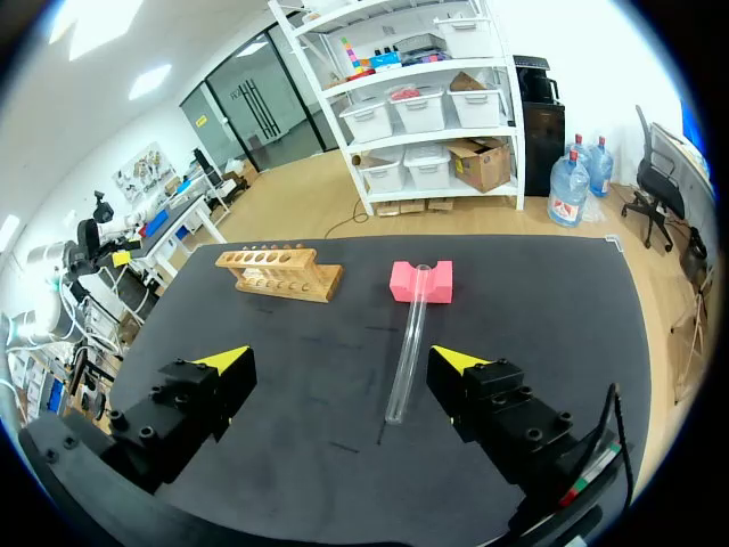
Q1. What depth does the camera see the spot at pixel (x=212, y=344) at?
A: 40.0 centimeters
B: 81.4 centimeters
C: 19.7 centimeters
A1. A

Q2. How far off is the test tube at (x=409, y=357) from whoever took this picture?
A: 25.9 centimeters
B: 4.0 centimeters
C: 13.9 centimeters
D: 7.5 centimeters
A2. A

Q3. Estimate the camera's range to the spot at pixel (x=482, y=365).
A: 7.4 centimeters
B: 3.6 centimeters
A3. A

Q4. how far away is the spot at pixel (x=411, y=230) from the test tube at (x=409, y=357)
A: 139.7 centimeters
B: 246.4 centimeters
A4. A

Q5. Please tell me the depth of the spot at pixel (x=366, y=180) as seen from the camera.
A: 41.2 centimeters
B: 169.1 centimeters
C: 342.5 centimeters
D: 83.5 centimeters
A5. B

